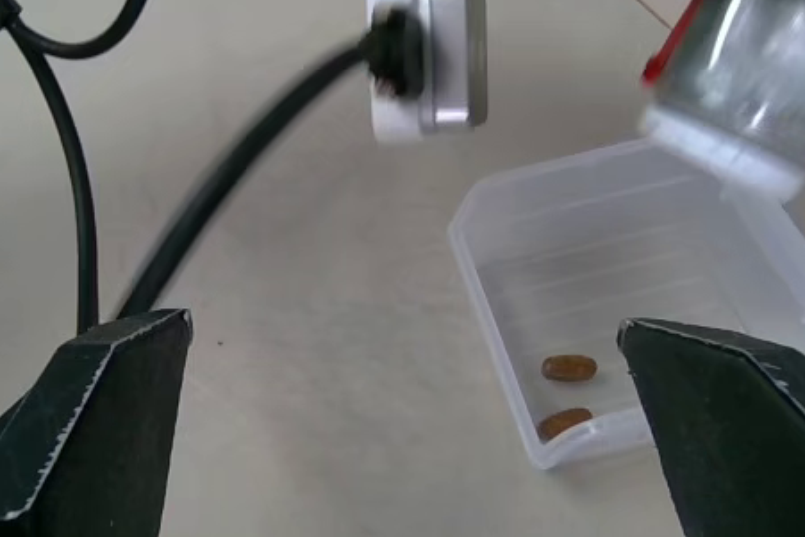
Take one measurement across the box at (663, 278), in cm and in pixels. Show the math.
True span: about 12.4 cm
Edges: (485, 341), (800, 230)
Apparent span = sqrt((800 - 485)^2 + (341 - 230)^2) = 334 px
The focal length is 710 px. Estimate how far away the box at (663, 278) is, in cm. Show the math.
Depth = focal length * true span / apparent span = 710 * 12.4 / 334 = 26.4 cm
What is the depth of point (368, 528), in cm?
22.8
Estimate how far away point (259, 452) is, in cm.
24.6
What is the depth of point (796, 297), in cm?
25.3
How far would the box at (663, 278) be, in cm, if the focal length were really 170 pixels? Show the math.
Depth = focal length * true span / apparent span = 170 * 12.4 / 334 = 6.3 cm
